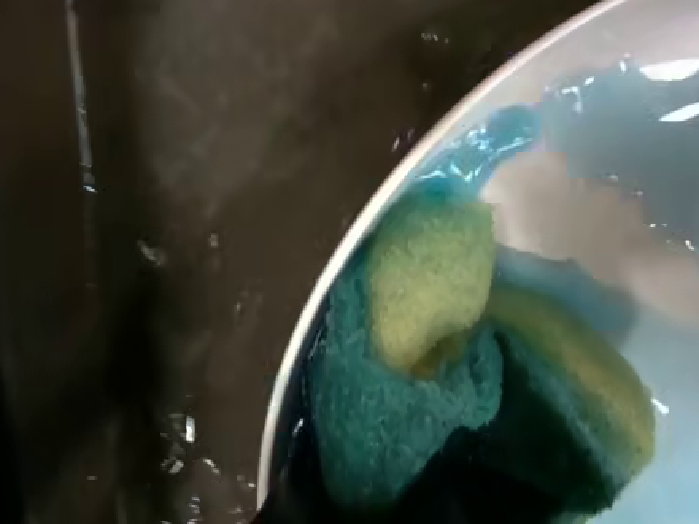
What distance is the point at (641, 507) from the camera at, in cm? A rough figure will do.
13 centimeters

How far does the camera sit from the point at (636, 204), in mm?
99 millimeters

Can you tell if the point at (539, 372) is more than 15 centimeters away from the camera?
no

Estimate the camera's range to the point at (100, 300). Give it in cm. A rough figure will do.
9 centimeters

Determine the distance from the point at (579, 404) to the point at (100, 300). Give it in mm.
83 millimeters

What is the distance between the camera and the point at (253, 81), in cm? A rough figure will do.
9 centimeters

